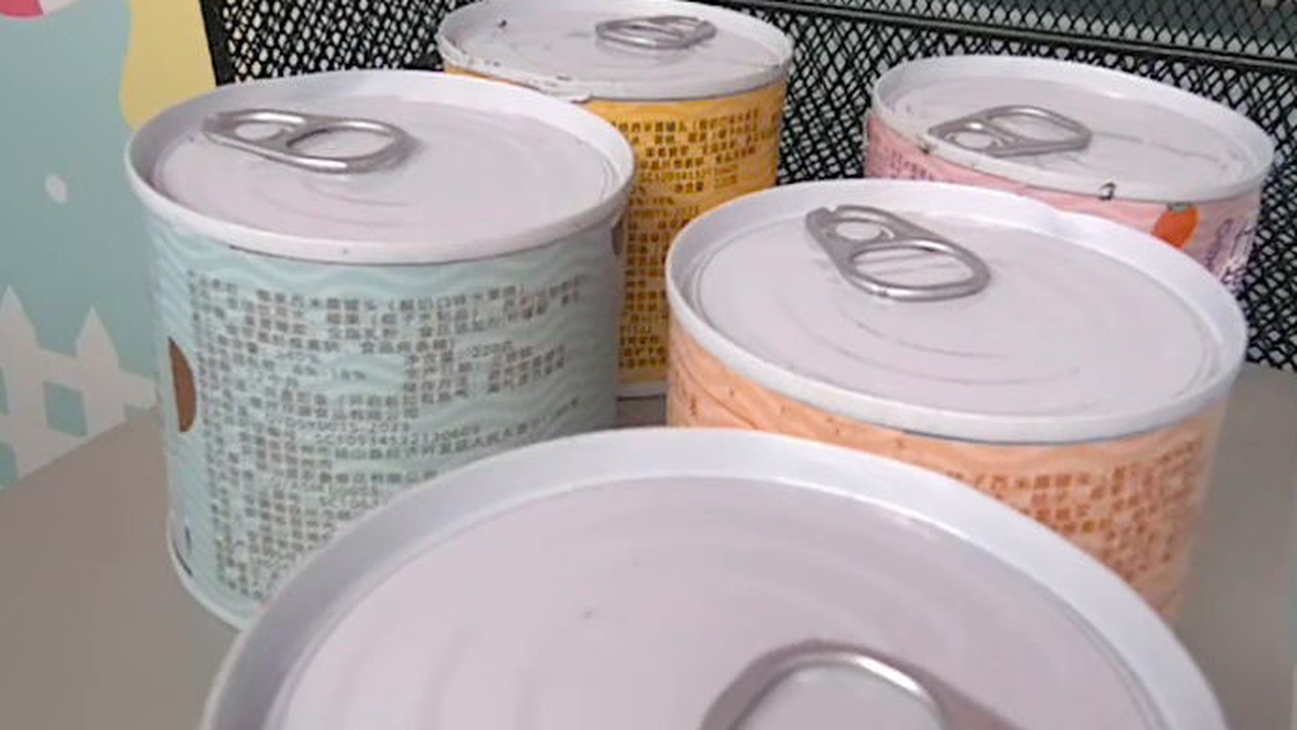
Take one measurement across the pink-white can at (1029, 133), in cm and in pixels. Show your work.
Actual size ~ 7.5 cm
Endpoints: (873, 85), (1260, 205)
Size in pixels = sqrt((1260 - 873)**2 + (205 - 85)**2) = 405 px
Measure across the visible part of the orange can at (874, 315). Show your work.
Actual size ~ 7.4 cm
Endpoints: (676, 240), (1215, 446)
Size in pixels = sqrt((1215 - 676)**2 + (446 - 240)**2) = 577 px
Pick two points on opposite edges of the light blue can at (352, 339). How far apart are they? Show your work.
Actual size ~ 6.4 cm
Endpoints: (166, 360), (618, 311)
Size in pixels = sqrt((618 - 166)**2 + (360 - 311)**2) = 455 px
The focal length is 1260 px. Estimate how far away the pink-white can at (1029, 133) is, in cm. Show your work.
Distance = focal length * actual size / size in pixels = 1260 * 7.5 / 405 = 23.3 cm
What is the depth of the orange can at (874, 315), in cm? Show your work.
Distance = focal length * actual size / size in pixels = 1260 * 7.4 / 577 = 16.2 cm
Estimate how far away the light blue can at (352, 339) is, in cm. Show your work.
Distance = focal length * actual size / size in pixels = 1260 * 6.4 / 455 = 17.7 cm
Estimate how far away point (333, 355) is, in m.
0.170
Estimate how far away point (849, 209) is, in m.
0.192
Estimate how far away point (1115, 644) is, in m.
0.104
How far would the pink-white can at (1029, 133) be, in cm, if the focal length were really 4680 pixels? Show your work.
Distance = focal length * actual size / size in pixels = 4680 * 7.5 / 405 = 86.7 cm
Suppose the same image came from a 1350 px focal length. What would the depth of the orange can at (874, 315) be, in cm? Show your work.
Distance = focal length * actual size / size in pixels = 1350 * 7.4 / 577 = 17.3 cm
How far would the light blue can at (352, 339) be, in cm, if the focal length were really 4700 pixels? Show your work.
Distance = focal length * actual size / size in pixels = 4700 * 6.4 / 455 = 66.1 cm
